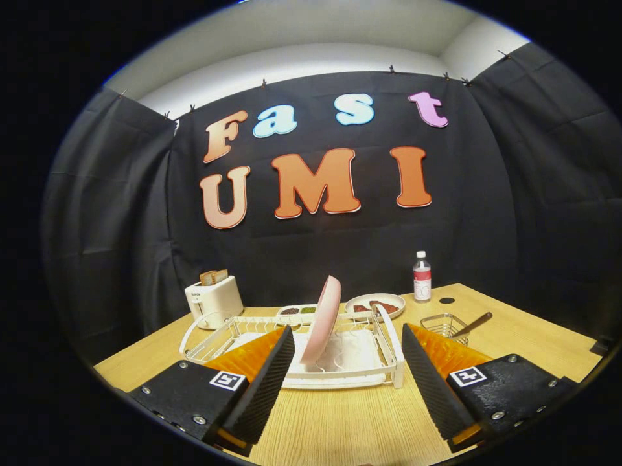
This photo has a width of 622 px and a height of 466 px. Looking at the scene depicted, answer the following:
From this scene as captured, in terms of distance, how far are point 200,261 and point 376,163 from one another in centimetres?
93.0

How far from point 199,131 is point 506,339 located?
152.4cm

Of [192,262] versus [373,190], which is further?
[192,262]

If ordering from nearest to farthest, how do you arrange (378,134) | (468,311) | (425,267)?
(468,311), (425,267), (378,134)

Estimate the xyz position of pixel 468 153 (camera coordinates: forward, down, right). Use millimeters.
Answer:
(697, -435, 690)

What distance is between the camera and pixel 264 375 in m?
0.080

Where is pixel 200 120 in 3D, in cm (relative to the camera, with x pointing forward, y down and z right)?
(91.7, -73.2, -66.2)

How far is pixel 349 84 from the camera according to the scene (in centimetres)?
79.6

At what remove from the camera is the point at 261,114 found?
860 millimetres

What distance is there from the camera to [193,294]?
0.531 metres

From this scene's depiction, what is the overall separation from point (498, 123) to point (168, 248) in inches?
69.40

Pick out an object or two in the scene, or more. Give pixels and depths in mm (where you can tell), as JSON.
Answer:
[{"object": "clear bottle", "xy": [422, 277]}, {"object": "white toaster", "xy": [213, 298], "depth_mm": 551}, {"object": "round pink plate", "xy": [322, 318]}, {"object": "dark-handled spoon", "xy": [473, 323], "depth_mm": 216}, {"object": "small wire basket", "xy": [444, 324]}, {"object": "white wire dish rack", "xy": [378, 369]}]

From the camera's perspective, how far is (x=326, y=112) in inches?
32.00

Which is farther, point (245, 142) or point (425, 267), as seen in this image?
point (245, 142)

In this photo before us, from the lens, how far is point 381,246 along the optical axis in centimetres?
78.5

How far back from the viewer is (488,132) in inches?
24.91

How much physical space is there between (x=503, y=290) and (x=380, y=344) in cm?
78.4

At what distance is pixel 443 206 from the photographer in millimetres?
742
